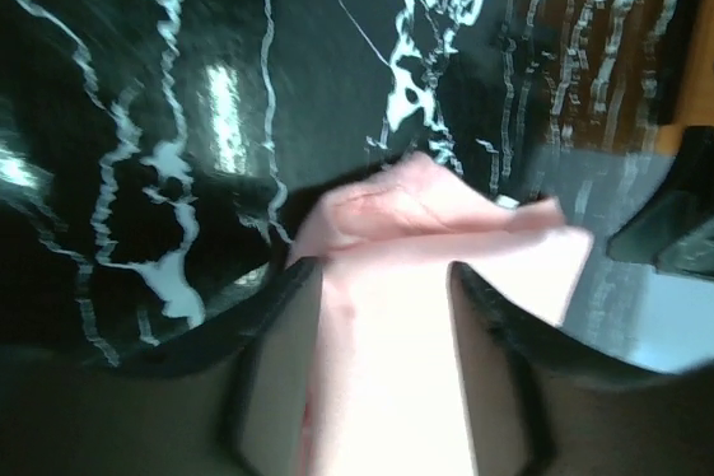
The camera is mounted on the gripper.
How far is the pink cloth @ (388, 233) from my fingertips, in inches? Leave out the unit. 1.2
